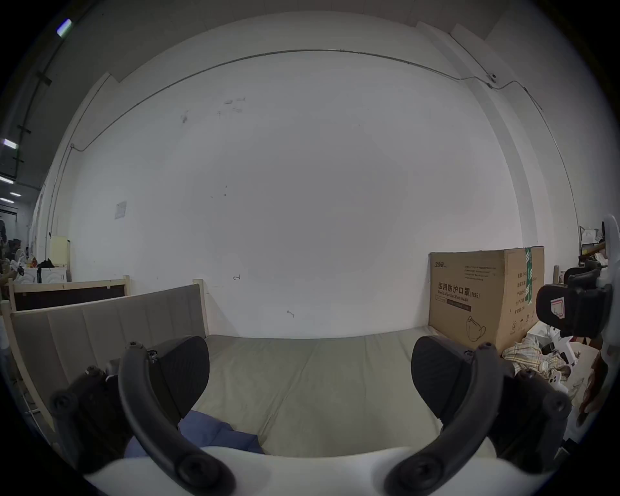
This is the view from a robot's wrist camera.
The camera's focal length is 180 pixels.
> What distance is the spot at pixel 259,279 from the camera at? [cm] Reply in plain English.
The camera is 108.3 centimeters from the spot at pixel 259,279.
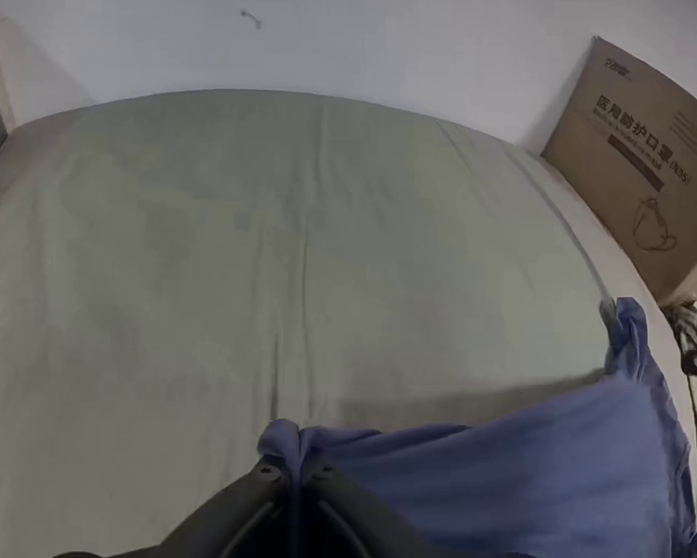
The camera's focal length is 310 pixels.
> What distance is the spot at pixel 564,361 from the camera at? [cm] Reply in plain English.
The camera is 29.1 centimeters from the spot at pixel 564,361.
